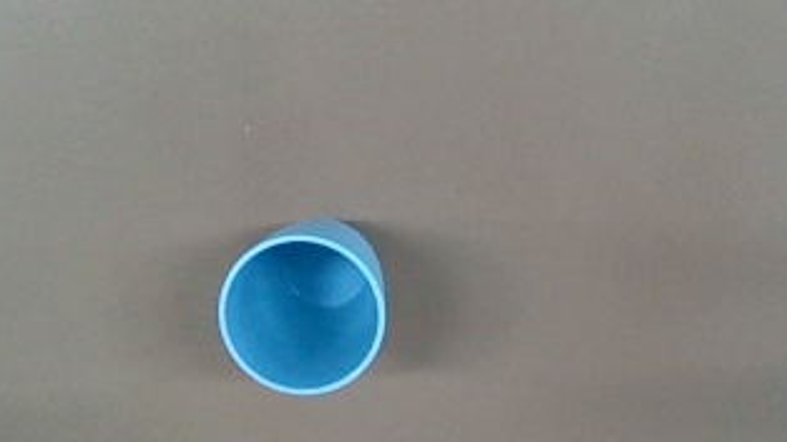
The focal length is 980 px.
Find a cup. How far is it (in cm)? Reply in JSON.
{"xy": [305, 292], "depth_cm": 56.0}
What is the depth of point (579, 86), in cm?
53.2
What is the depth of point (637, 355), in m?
0.57
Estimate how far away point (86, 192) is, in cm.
55.1
